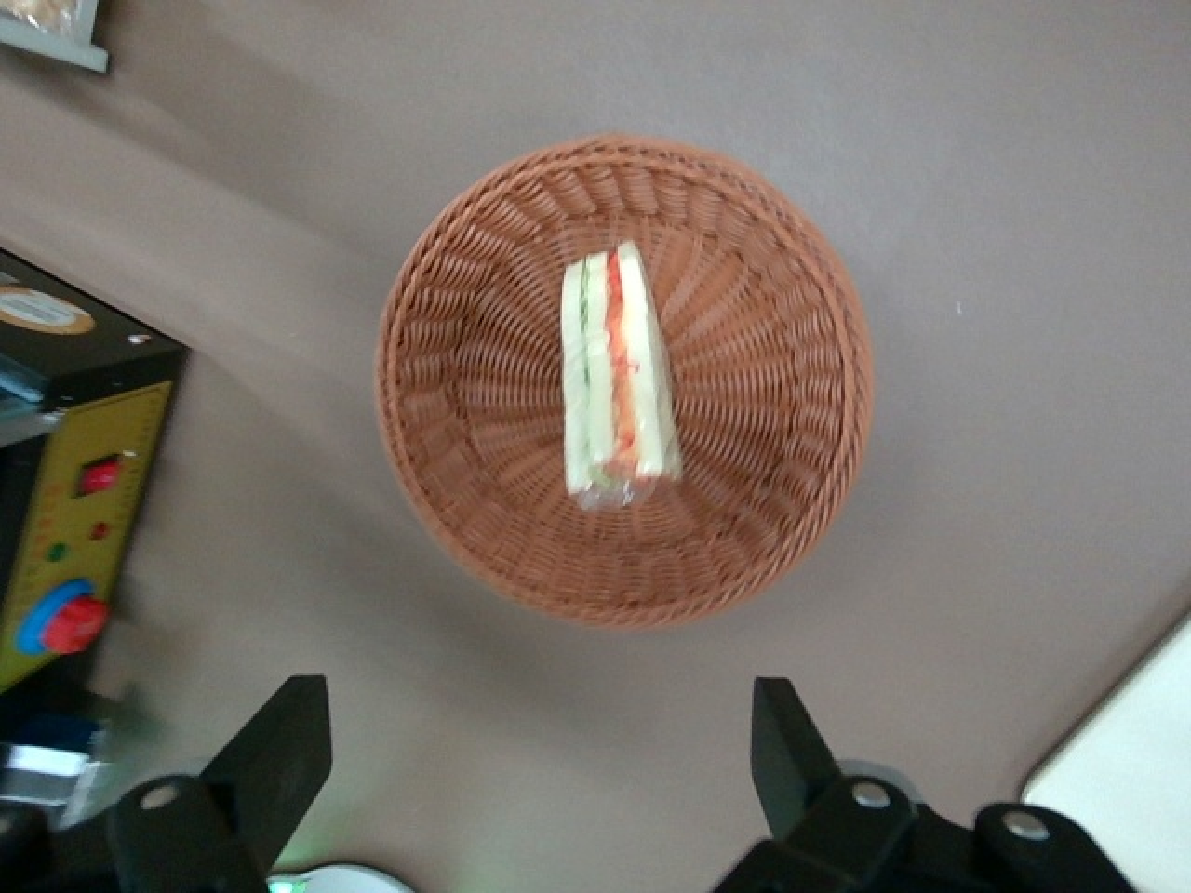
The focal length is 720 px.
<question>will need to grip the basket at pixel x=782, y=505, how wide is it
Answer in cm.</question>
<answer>Around 29.0 centimetres across.</answer>
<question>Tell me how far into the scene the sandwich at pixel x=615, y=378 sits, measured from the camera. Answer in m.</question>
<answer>The depth is 0.377 metres.</answer>
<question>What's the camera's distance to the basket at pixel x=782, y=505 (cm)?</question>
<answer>I'd say 44.8 centimetres.</answer>
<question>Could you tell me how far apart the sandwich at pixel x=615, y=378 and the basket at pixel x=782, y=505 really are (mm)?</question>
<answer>Approximately 145 millimetres.</answer>
